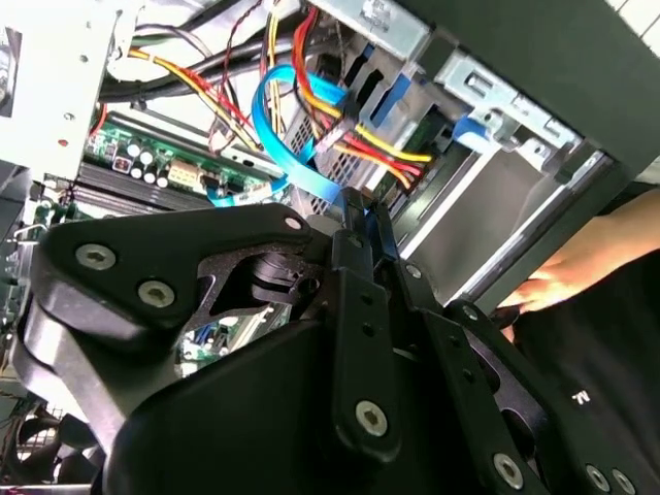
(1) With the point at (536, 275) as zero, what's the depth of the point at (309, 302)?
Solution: -32.8 centimeters.
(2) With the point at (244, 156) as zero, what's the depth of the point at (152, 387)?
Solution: -25.2 centimeters.
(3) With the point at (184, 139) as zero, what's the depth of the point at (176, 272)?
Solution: -22.2 centimeters.
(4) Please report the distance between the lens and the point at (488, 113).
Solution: 17.1 centimeters.
